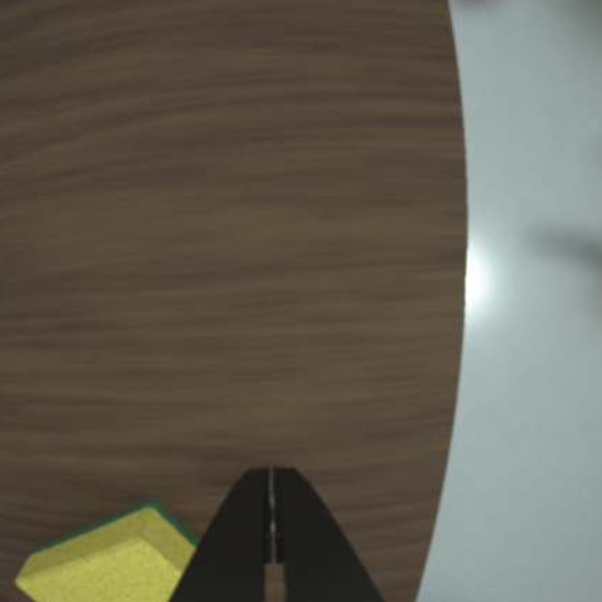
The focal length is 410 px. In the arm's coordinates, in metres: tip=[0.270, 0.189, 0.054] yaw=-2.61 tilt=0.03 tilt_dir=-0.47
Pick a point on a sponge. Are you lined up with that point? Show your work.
Sponge: pixel (111, 573)
Spot straight below the gripper: (272, 411)
Offset right in the picture ≈ -0.081 m
Offset up in the picture ≈ -0.079 m
Picture right, in the arm's axes = (cos(yaw), sin(yaw)) = (cos(-2.61), sin(-2.61)) = (-0.862, -0.507)
Picture up, in the arm's axes = (-sin(yaw), cos(yaw)) = (0.507, -0.862)
Move = offset right × picture right + offset up × picture up = -0.081 × (-0.862, -0.507) + (-0.079) × (0.507, -0.862) = (0.030, 0.109) m
New position = tip + move = (0.270, 0.189) + (0.030, 0.109) = (0.300, 0.298) m
Distance to move = √(0.030² + 0.109²) = 0.113 m
Lined up (within 0.02 m)? 0.113 ≥ 0.02, so no
